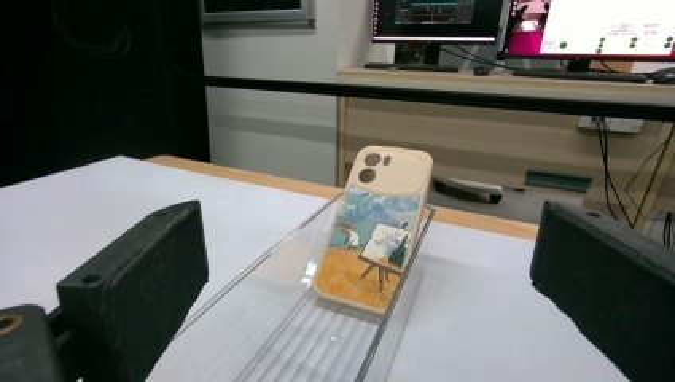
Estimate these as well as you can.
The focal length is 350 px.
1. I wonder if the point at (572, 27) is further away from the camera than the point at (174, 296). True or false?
true
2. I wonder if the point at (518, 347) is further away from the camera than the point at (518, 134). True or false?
false
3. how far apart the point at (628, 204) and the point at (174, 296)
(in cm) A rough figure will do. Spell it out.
one hundred sixty centimetres
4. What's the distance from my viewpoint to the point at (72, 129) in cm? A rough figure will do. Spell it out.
one hundred thirty-seven centimetres
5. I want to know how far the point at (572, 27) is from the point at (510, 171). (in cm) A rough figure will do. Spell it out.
sixty-six centimetres
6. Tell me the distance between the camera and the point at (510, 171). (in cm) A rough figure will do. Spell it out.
one hundred thirty-eight centimetres
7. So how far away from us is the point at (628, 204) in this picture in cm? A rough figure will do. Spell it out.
one hundred twenty-four centimetres
